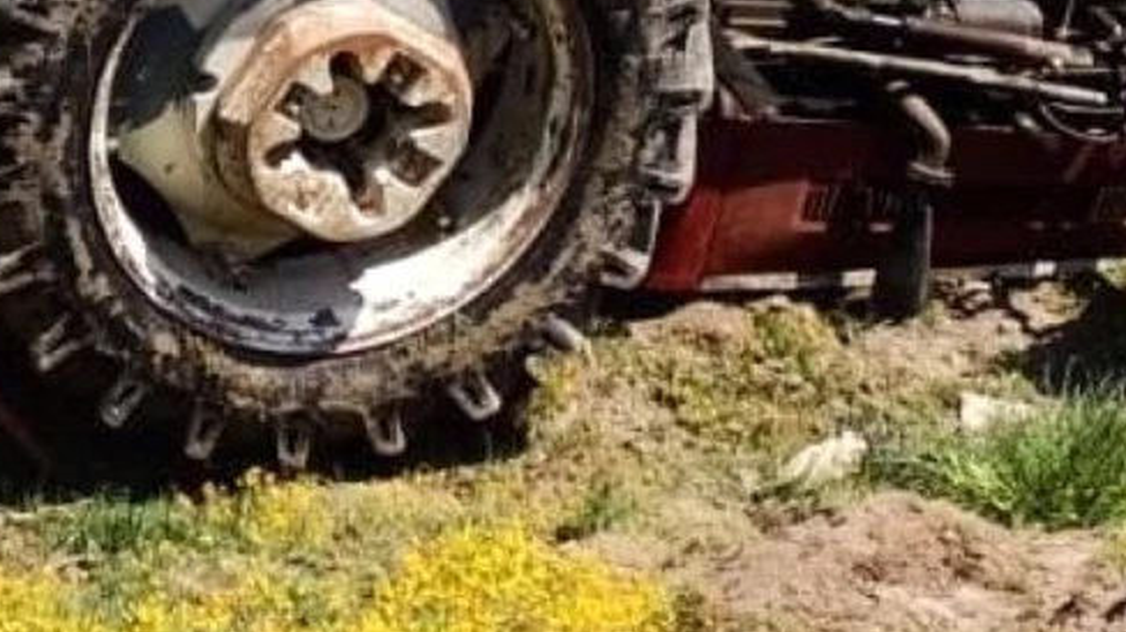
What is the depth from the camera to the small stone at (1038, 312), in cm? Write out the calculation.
Edges: (1002, 315), (1087, 300)
True span across the line of sight ≈ 22.9 cm
Apparent span = √((1087 − 1002)² + (315 − 300)²) = 86 px
Focal length ≈ 2960 px
Depth = focal length × true span ÷ apparent span = 2960 × 22.9 ÷ 86 = 788.2 cm
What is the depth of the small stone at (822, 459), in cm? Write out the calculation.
Edges: (778, 481), (868, 445)
True span across the line of sight ≈ 22.9 cm
Apparent span = √((868 − 778)² + (481 − 445)²) = 97 px
Depth = focal length × true span ÷ apparent span = 2960 × 22.9 ÷ 97 = 698.8 cm
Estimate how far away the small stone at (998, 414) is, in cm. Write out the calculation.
Edges: (957, 414), (1039, 414)
True span across the line of sight ≈ 20.1 cm
Apparent span = 1039 − 957 = 82 px
Depth = focal length × true span ÷ apparent span = 2960 × 20.1 ÷ 82 = 725.6 cm
